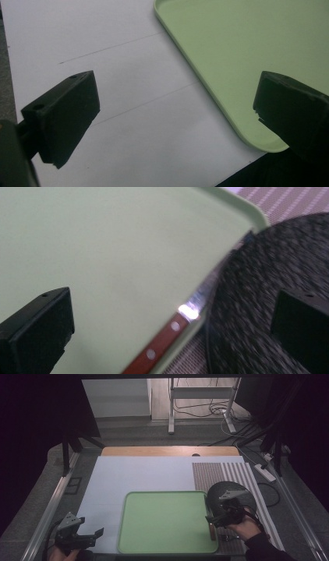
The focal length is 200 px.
Query: i need the depth for the round black speckled plate seen at x=257, y=324
Result: 0.147 meters
Query: dist the round black speckled plate seen at x=257, y=324 to the spot at x=246, y=329?
Result: 0.010 meters
Query: How far away from the viewer does the spot at x=287, y=281 sit?
Result: 0.158 meters
Query: What's the depth to the spot at x=31, y=298?
Result: 0.178 meters
Query: How far does the spot at x=183, y=346 lie from the point of view of this shot?
Result: 0.154 meters
Query: Measure the straight-line distance from the spot at x=310, y=228 to the spot at x=183, y=346.
Result: 0.138 meters
Query: Is the spot at x=310, y=228 nearer to the camera than the spot at x=246, y=329, or the other way round?
Result: the spot at x=246, y=329
Query: what depth is the spot at x=239, y=259 at
Result: 0.158 meters
